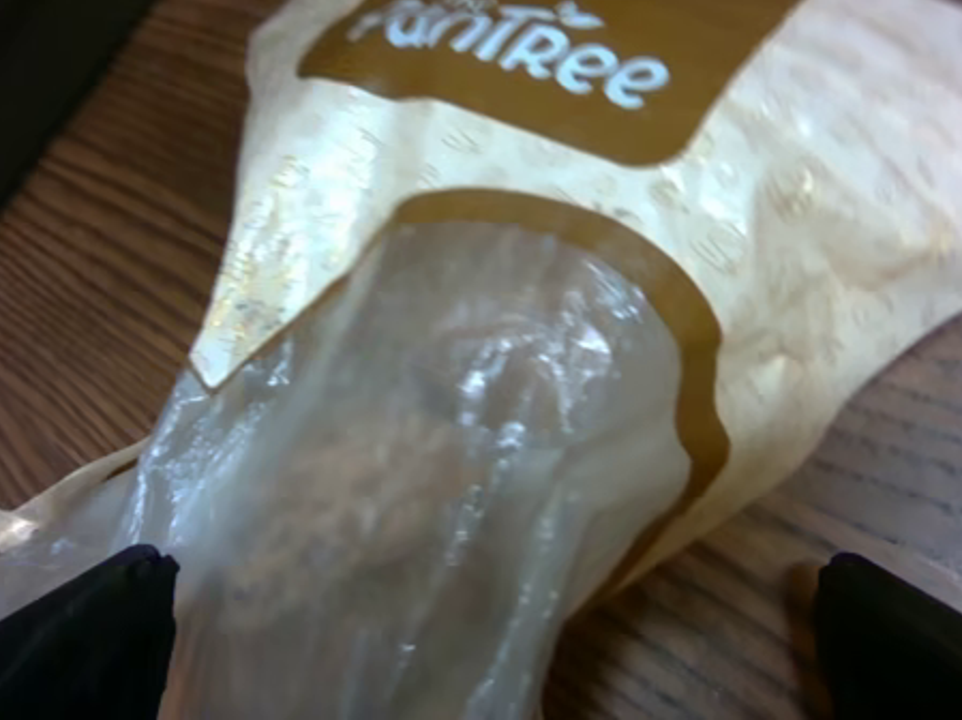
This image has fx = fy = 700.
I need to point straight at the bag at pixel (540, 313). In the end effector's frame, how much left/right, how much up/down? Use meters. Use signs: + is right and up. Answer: [0.004, 0.036]
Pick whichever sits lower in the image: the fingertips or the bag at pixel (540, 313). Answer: The fingertips
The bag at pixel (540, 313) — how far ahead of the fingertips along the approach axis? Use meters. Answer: 0.010
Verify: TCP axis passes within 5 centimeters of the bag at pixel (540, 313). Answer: Yes
